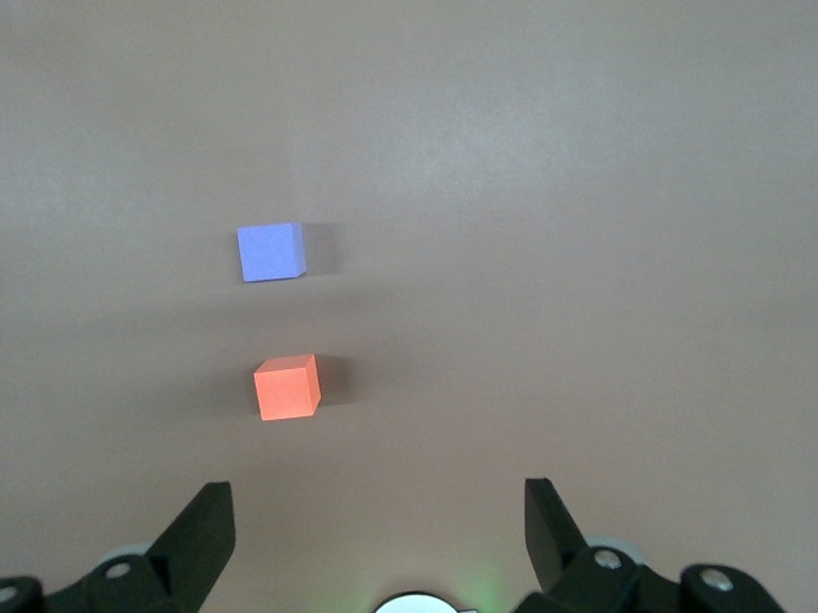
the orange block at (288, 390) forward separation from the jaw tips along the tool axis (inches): 16
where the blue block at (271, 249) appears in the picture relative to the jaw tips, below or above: above
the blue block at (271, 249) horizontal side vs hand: left
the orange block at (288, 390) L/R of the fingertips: left
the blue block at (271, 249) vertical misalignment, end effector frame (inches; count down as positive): -3
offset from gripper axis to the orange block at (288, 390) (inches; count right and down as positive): (-5, 3)
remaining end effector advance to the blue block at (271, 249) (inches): 16
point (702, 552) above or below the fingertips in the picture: below
